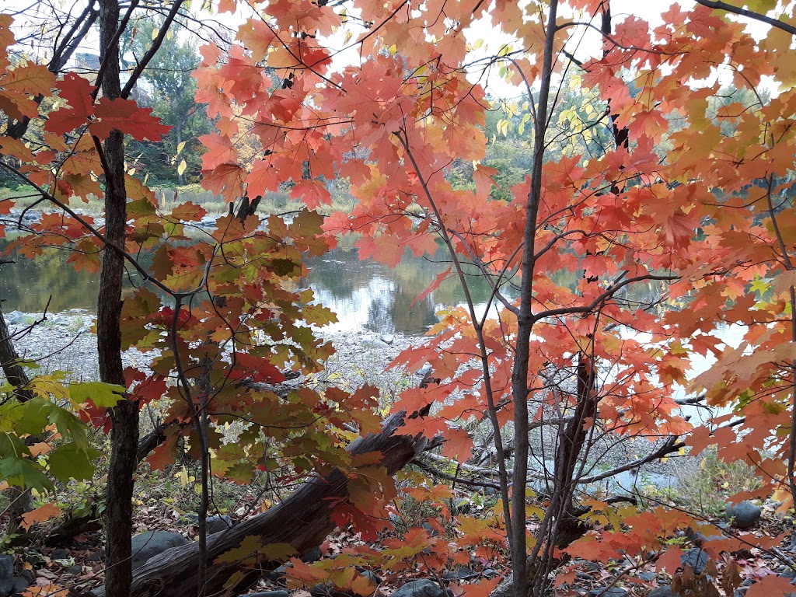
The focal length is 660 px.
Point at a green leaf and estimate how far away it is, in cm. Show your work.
Pixel: (97, 393)
Opposite edges: (69, 391), (123, 396)
Size in pixels = sqrt((123 - 69)**2 + (396 - 391)**2) = 54 px
True size ~ 11.4 cm
Depth = focal length * true size / size in pixels = 660 * 11.4 / 54 = 139.3 cm
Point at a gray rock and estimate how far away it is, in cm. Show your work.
Pixel: (154, 544)
Opposite edges: (133, 553), (181, 535)
Size in pixels = sqrt((181 - 133)**2 + (553 - 535)**2) = 51 px
True size ~ 23.6 cm
Depth = focal length * true size / size in pixels = 660 * 23.6 / 51 = 305.4 cm
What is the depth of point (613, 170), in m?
1.934
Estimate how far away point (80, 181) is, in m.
1.966
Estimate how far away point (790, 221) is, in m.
1.719
